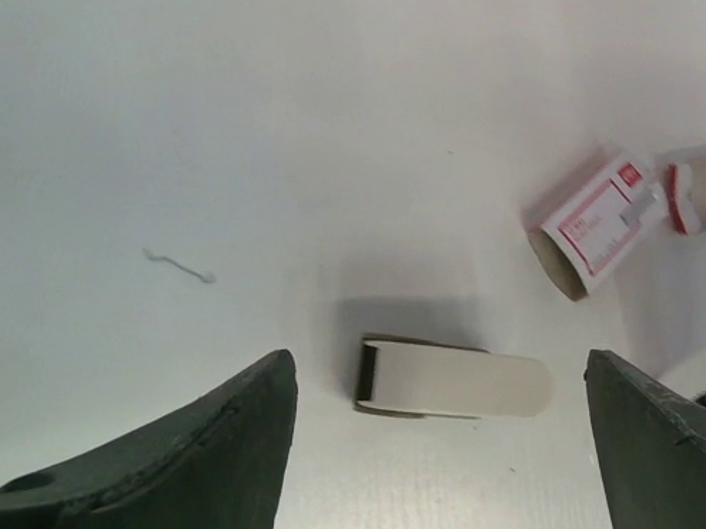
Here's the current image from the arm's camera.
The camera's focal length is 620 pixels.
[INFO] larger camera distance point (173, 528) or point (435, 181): point (435, 181)
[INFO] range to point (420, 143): 242 mm
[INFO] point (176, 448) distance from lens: 91 mm
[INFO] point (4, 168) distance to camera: 186 mm
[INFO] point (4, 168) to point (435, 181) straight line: 140 mm
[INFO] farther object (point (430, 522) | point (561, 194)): point (561, 194)
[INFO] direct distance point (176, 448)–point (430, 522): 165 mm
